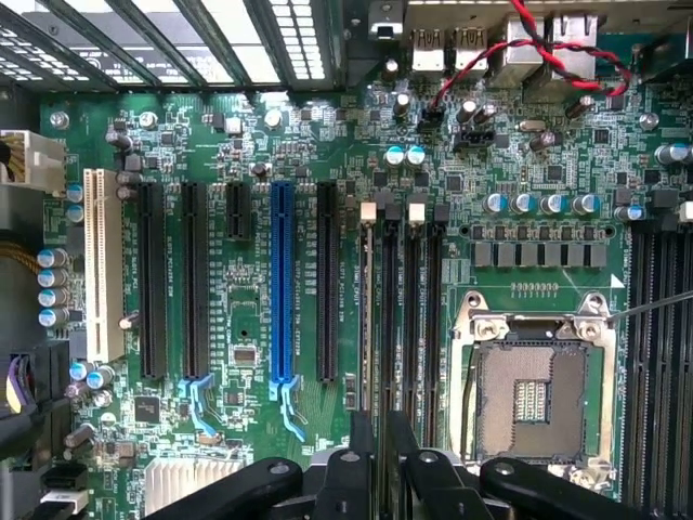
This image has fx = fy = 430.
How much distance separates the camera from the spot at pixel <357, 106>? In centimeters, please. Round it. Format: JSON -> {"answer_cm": 20}
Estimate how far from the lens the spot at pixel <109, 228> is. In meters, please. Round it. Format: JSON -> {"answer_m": 0.19}
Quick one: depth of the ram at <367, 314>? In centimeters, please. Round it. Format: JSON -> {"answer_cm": 20}
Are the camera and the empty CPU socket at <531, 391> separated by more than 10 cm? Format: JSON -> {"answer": true}
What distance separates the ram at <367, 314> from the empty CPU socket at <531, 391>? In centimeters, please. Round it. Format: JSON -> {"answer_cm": 8}
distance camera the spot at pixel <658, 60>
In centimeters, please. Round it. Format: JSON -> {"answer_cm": 18}
